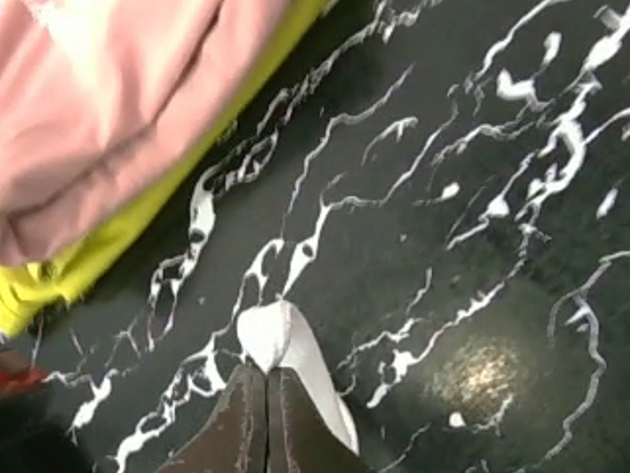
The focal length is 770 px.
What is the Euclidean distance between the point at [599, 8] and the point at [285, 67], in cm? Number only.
14.0
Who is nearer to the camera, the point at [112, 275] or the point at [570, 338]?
point at [570, 338]
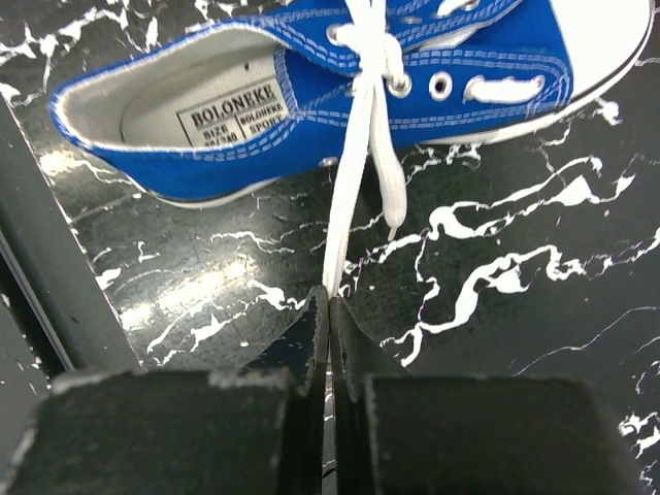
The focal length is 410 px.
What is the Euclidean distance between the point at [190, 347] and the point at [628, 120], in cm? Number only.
27.0
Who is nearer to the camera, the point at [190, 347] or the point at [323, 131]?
point at [323, 131]
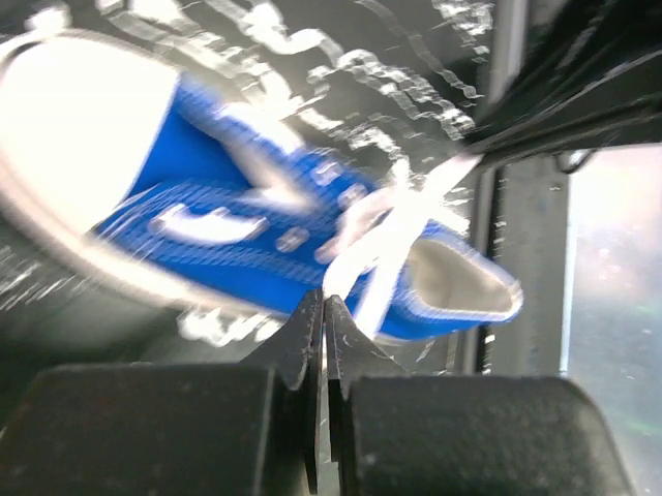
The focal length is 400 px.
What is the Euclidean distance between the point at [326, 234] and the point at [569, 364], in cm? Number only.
35.1
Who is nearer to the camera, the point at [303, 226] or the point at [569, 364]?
point at [303, 226]
